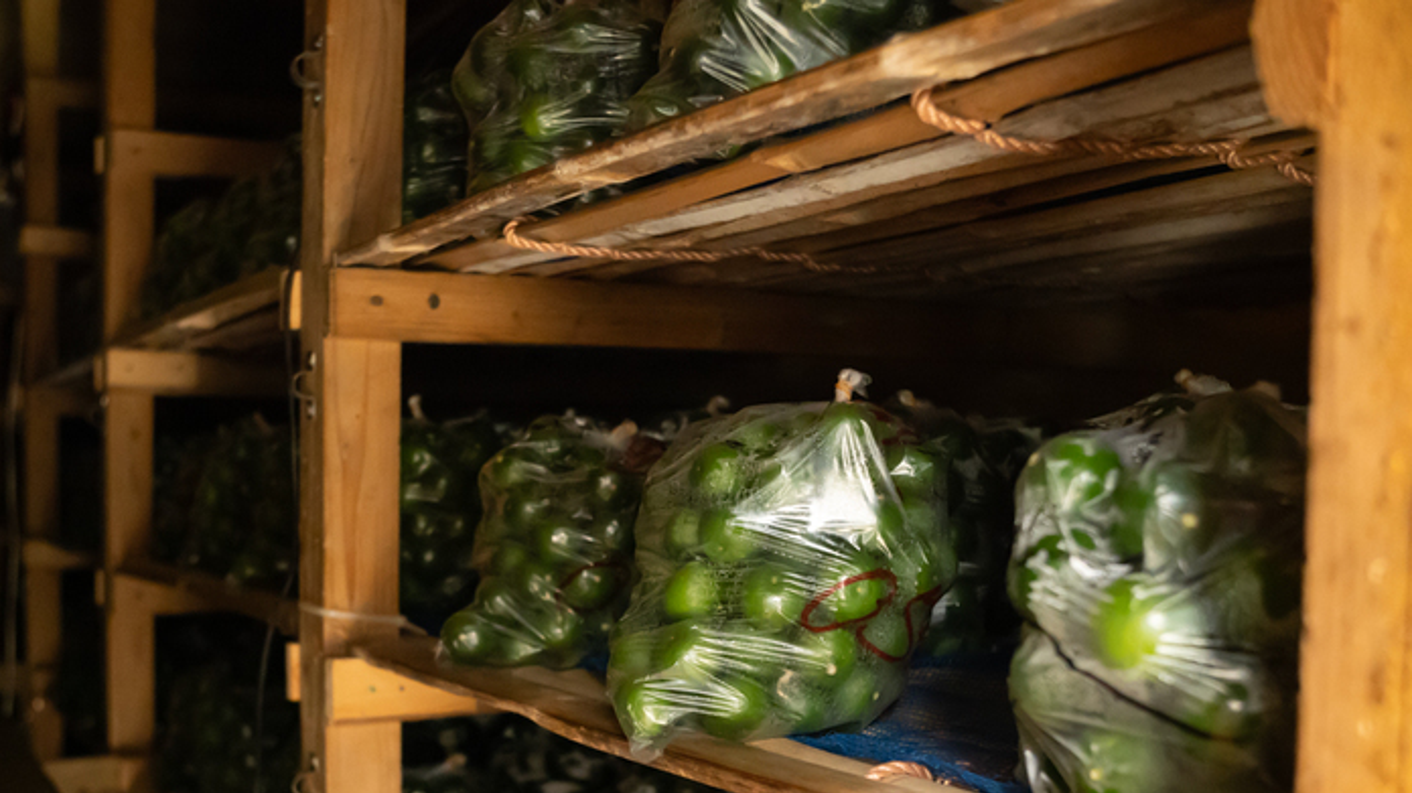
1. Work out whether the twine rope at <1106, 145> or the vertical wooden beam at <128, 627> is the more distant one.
The vertical wooden beam
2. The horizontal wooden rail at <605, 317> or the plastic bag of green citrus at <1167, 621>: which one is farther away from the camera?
The horizontal wooden rail
